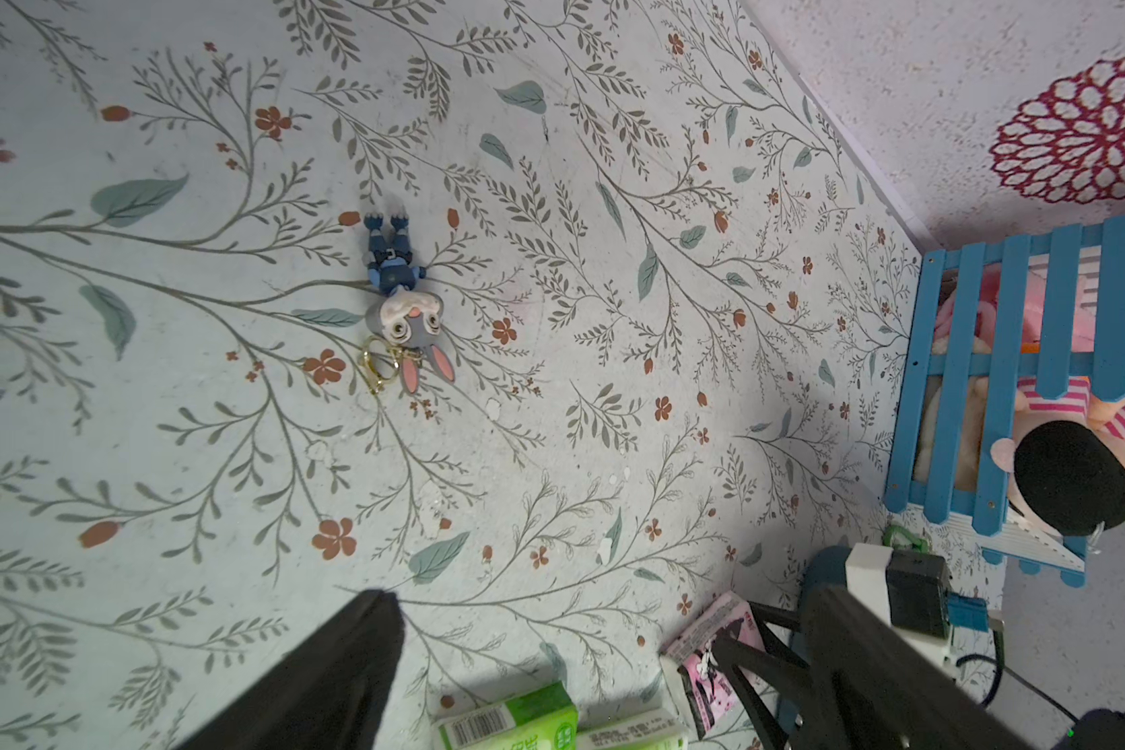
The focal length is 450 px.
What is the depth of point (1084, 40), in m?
0.367
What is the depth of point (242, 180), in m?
0.199
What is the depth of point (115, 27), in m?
0.176
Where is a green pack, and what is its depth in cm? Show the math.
Pixel: (522, 728)
Opposite edges: (437, 723), (577, 723)
Apparent span = 577 - 437 = 140 px
Physical span ≈ 7.3 cm
Distance from the camera = focal length × physical span / apparent span = 450 × 7.3 / 140 = 23.5 cm
